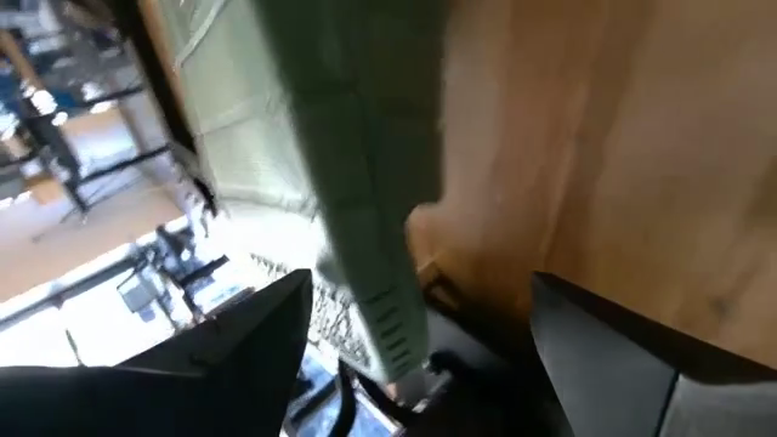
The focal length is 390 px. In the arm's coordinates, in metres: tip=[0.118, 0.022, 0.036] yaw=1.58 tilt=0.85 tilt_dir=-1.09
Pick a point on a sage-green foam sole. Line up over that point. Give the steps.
Sage-green foam sole: at (363, 219)
Where the gripper would land: (531, 205)
Offset right in the picture ≈ -0.017 m
Offset up in the picture ≈ 0.021 m (as if seen from straight overhead; perspective puts the point's pixel below the landing spot)
Picture right, in the arm's axes = (cos(yaw), sin(yaw)) = (cos(1.58), sin(1.58)) = (-0.009, 1.000)
Picture up, in the arm's axes = (-sin(yaw), cos(yaw)) = (-1.000, -0.009)
Move = offset right × picture right + offset up × picture up = -0.017 × (-0.009, 1.000) + 0.021 × (-1.000, -0.009) = (-0.021, -0.017) m
Goal = tip + move = (0.118, 0.022) + (-0.021, -0.017) = (0.097, 0.005) m
Distance to move = √((-0.021)² + (-0.017)²) = 0.027 m
Lined up already (within 0.02 m)? 0.027 ≥ 0.02, so no
